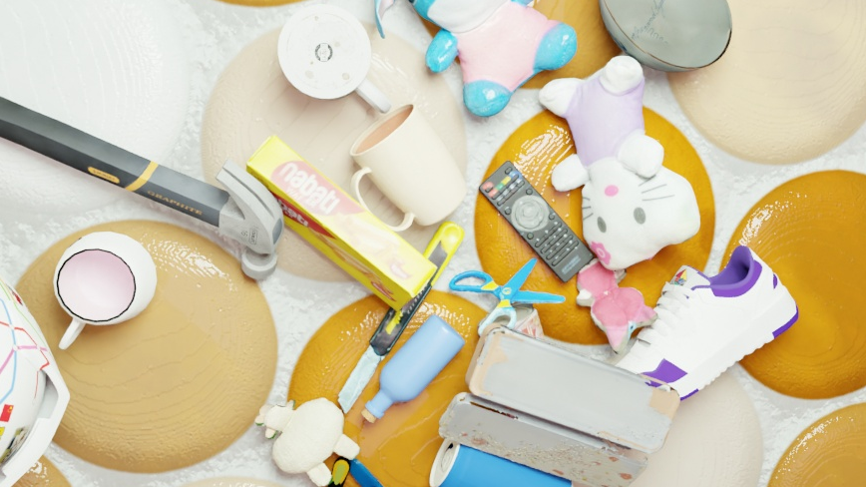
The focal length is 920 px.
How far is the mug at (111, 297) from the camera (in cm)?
89.0
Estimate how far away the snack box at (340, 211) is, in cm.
89.5
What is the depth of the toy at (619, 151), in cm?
94.5
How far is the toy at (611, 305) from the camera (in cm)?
99.8
